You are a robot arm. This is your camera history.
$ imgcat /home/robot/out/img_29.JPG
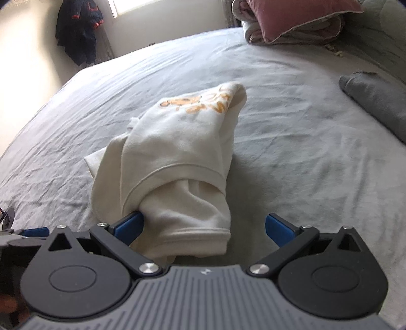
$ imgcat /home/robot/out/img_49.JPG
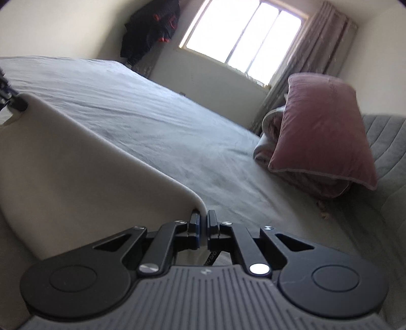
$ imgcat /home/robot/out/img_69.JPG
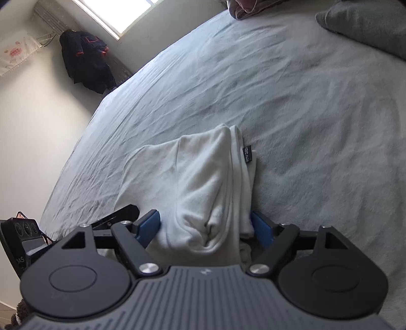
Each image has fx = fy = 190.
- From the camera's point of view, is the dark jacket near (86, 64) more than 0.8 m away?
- Yep
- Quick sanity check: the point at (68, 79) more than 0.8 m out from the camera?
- Yep
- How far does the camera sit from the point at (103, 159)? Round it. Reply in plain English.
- 0.53 m.
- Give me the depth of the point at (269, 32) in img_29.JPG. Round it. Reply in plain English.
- 0.52 m, roughly.
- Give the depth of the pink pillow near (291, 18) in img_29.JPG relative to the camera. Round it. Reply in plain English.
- Close to 0.43 m.
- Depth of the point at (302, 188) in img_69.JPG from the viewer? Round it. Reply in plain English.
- 0.14 m.
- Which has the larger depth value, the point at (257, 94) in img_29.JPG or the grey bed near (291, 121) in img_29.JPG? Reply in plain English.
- The point at (257, 94) in img_29.JPG, by depth.
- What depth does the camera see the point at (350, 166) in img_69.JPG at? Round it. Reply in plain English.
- The point at (350, 166) in img_69.JPG sits about 0.12 m away.
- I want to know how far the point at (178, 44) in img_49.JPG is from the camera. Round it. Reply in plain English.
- 2.22 m from the camera.
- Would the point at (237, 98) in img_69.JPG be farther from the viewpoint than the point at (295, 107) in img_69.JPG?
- Yep
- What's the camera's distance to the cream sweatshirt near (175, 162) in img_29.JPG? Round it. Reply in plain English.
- 0.13 m.
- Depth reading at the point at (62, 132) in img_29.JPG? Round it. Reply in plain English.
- It's roughly 0.49 m from the lens.
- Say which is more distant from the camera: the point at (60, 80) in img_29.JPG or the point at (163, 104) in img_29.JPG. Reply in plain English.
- The point at (60, 80) in img_29.JPG, by depth.
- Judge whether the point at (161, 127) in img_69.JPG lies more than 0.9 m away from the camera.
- Nope
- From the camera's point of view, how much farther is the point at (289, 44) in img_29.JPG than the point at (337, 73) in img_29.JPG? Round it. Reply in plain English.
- The point at (289, 44) in img_29.JPG sits 0.22 m further back.
